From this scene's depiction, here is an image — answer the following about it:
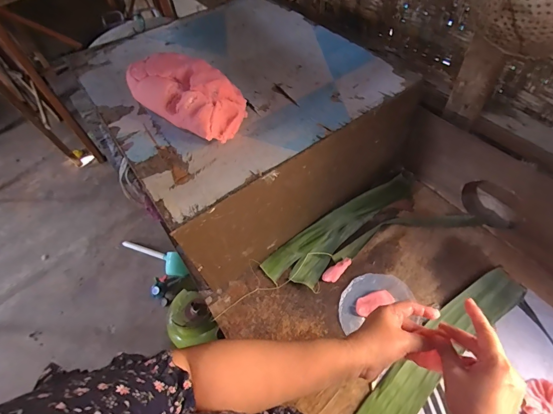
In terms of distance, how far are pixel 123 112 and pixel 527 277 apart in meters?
0.827

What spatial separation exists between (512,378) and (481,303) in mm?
298

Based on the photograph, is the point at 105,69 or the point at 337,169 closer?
the point at 337,169

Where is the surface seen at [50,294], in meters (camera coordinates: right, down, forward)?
(-1.048, 0.402, 1.539)

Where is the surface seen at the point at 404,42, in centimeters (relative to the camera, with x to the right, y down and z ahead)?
(32.7, -42.2, 77.2)

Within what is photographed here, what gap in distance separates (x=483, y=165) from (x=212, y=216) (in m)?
0.509

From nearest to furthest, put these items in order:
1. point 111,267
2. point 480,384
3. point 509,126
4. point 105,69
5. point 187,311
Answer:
point 480,384
point 509,126
point 105,69
point 187,311
point 111,267

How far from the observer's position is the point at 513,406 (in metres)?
0.296

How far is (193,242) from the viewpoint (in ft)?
1.573

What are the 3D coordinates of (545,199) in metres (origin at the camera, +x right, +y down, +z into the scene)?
(0.474, -0.013, 0.535)

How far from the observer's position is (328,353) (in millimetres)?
354

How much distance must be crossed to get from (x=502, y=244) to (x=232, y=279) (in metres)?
0.549

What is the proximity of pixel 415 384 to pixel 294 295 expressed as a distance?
0.244 meters

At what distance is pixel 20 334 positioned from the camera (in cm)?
138.6

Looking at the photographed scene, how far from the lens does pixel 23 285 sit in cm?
158.1

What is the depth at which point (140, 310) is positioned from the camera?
4.567 feet

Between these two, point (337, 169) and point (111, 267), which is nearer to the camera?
point (337, 169)

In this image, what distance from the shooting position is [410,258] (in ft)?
2.077

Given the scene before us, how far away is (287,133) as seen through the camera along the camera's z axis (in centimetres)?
52.4

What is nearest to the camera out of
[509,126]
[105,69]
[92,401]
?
[92,401]

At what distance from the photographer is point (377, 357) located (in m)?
0.356

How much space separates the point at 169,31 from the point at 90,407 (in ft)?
2.691

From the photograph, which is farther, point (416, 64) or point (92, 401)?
point (416, 64)
